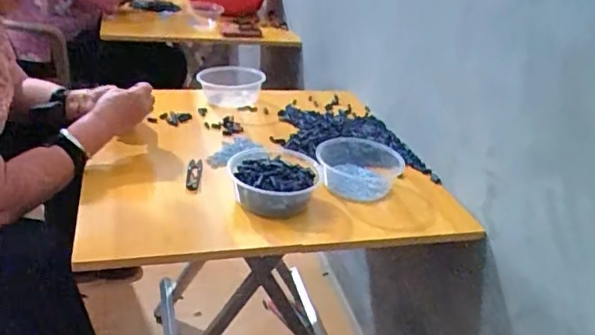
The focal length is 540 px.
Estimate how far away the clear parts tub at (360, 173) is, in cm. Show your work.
Endpoints: (319, 164), (405, 165)
True size ≈ 15.4 cm
Size in the image = √((405 - 319)² + (165 - 164)²) = 86 px
Depth = focal length × true size / size in the image = 540 × 15.4 / 86 = 96.7 cm
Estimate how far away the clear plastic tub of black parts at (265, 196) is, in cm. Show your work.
Endpoints: (229, 174), (321, 174)
True size ≈ 15.3 cm
Size in the image = 321 - 229 = 92 px
Depth = focal length × true size / size in the image = 540 × 15.3 / 92 = 89.8 cm
